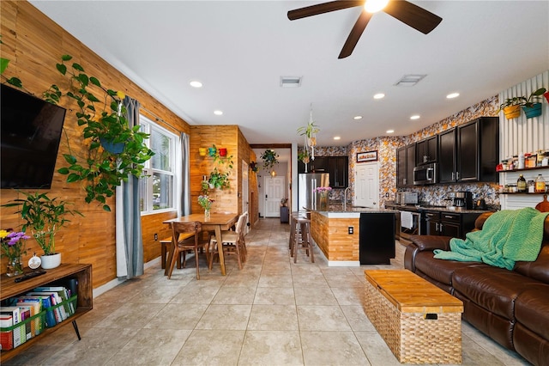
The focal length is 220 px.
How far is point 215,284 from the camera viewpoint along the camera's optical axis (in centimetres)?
290

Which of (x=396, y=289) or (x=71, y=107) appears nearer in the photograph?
(x=396, y=289)

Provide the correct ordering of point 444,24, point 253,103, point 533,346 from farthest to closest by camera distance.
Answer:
point 253,103, point 444,24, point 533,346

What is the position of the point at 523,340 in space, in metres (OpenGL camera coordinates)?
(1.62, -1.02, -1.46)

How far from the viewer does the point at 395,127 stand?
545cm

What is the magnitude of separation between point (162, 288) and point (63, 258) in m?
1.07

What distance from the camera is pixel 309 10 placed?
5.17 ft

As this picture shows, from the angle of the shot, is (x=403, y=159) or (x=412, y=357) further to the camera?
(x=403, y=159)

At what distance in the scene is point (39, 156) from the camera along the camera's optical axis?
1.80m

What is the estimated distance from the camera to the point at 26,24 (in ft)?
6.16

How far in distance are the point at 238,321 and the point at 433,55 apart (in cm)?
347

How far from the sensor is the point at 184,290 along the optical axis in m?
2.72

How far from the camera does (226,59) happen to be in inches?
103

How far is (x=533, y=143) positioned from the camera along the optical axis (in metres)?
3.08

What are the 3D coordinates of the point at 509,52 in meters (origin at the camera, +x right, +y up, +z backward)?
(2.59, 1.44, -2.48)

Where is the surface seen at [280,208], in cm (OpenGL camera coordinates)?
(25, -99, -879)

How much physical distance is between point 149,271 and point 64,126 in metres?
2.27

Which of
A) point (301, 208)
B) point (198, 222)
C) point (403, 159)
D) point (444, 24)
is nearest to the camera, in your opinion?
point (444, 24)

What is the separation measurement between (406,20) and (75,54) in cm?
312

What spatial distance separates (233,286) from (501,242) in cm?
288

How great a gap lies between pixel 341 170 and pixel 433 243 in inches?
195

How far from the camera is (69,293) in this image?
1.78 metres

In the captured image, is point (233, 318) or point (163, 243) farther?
point (163, 243)
